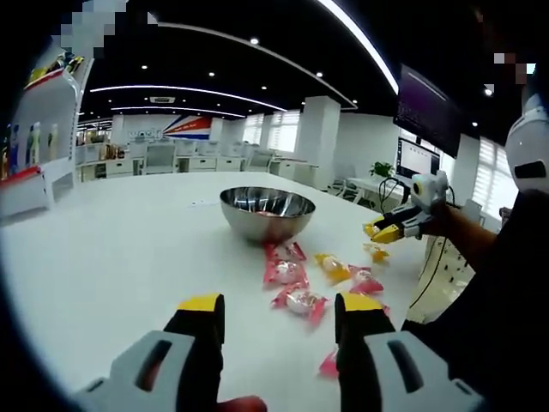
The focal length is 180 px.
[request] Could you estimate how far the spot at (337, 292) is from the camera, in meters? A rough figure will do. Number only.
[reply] 0.26
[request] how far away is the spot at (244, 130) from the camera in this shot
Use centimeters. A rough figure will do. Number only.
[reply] 624
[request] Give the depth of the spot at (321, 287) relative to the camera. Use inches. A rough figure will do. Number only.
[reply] 10
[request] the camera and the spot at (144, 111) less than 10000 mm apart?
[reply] Yes
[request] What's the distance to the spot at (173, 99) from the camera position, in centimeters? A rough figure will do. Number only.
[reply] 461
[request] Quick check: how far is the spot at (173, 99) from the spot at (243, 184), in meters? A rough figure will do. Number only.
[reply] 6.31
